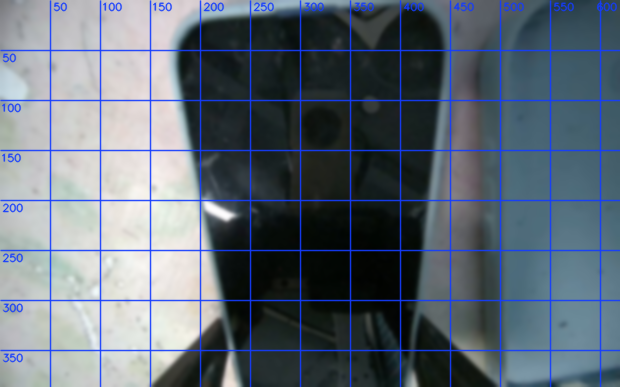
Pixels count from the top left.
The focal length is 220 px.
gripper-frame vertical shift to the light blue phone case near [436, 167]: 6.4 centimeters up
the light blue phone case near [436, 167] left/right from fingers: 4.3 centimeters right
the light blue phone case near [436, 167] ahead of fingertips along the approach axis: 1.1 centimeters
